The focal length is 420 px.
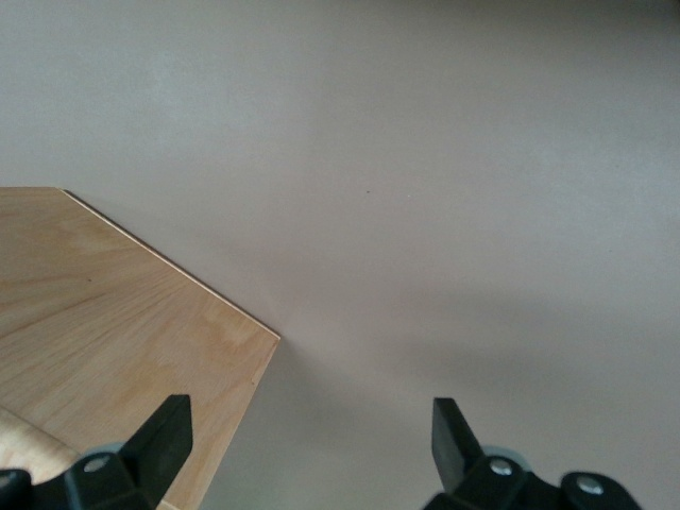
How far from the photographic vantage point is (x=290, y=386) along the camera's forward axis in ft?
2.064

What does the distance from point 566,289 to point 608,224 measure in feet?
0.307

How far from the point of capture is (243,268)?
1.933 ft

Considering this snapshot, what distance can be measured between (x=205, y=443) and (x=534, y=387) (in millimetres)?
434

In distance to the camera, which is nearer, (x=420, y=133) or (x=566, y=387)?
(x=420, y=133)

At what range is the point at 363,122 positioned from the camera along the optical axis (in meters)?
0.524

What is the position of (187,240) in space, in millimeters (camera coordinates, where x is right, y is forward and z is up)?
(-220, 585, 16)

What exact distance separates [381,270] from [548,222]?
0.218m

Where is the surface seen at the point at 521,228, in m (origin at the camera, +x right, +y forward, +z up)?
(0.220, 0.533, 0.029)

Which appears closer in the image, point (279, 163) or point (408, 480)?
point (279, 163)

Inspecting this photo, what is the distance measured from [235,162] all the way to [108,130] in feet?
0.577

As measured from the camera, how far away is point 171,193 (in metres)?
0.571

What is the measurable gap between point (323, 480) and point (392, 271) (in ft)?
1.187

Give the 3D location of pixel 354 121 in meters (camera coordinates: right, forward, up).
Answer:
(0.010, 0.525, 0.162)

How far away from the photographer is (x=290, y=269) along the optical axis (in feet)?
1.915

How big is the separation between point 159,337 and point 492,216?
1.361 ft

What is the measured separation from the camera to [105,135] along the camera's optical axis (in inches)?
22.23

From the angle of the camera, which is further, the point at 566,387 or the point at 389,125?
the point at 566,387

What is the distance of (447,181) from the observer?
530 millimetres

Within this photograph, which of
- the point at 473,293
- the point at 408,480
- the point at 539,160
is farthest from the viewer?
the point at 408,480

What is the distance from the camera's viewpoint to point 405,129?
52.1cm

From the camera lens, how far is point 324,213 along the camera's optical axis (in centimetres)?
55.8

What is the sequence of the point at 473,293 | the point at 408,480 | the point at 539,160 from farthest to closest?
the point at 408,480, the point at 473,293, the point at 539,160
